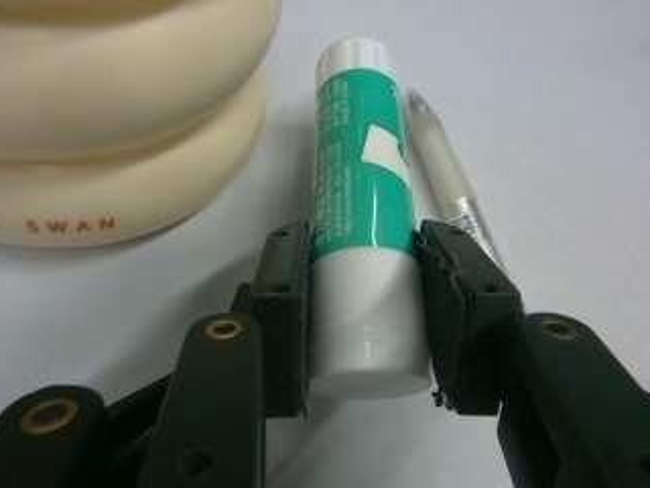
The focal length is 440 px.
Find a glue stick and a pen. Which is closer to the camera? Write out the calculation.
Glue stick: pixel (368, 340), depth ~ 7.6 cm
Pen: pixel (449, 184), depth ~ 14.6 cm
Compare the depths: 7.6 < 14.6
Closer: glue stick
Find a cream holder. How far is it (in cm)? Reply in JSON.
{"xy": [94, 200], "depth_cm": 9.5}
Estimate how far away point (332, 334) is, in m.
0.078
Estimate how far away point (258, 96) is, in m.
0.124
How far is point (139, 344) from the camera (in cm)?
10.7
